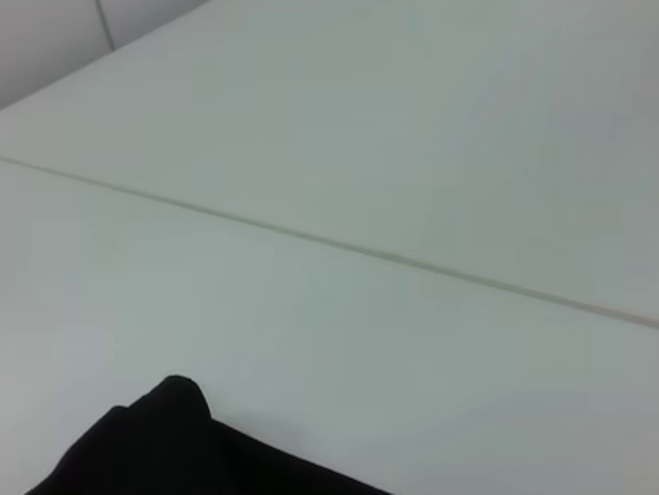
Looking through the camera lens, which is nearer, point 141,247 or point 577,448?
point 577,448

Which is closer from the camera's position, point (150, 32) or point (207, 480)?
point (207, 480)

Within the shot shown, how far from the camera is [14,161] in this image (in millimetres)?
676

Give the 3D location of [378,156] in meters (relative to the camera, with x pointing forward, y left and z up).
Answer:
(0.561, -0.027, 0.050)

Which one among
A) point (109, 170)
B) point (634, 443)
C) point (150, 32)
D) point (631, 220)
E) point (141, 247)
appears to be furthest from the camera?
point (150, 32)

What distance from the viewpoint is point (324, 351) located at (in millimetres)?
415

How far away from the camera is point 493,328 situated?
1.331 ft

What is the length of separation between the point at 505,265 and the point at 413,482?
132 mm

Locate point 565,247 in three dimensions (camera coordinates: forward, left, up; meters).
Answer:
(0.444, -0.103, 0.000)

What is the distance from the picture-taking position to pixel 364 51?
2.328ft

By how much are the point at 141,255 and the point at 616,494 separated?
28.4cm

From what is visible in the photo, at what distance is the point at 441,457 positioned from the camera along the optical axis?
0.349m

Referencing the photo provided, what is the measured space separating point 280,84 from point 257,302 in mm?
269

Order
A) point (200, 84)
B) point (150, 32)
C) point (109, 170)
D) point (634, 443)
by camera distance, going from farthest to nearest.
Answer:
point (150, 32) → point (200, 84) → point (109, 170) → point (634, 443)

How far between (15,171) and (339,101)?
21.5cm

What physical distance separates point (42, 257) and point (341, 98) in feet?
0.708

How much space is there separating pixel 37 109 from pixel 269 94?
192 mm

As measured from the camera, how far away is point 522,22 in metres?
0.688

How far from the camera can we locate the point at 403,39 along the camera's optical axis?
71.2 cm

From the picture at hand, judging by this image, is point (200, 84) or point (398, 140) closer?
point (398, 140)

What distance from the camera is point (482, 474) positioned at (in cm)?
33.8

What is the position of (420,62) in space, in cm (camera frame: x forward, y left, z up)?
(66.8, -5.9, 12.1)

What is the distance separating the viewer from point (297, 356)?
416mm
